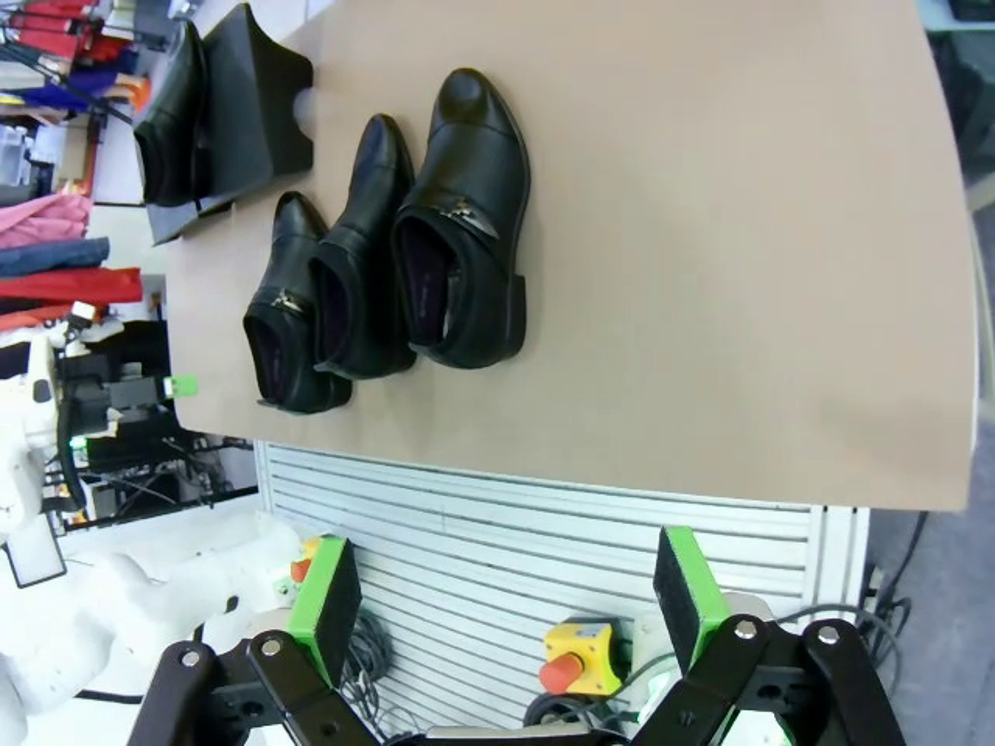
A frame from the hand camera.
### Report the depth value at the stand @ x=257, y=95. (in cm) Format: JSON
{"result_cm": 57.4}

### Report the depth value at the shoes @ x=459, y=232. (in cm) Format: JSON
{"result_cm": 41.2}

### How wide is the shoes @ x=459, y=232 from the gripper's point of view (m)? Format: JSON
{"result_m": 0.102}

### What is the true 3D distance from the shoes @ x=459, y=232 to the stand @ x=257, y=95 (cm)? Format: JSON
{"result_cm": 38.4}

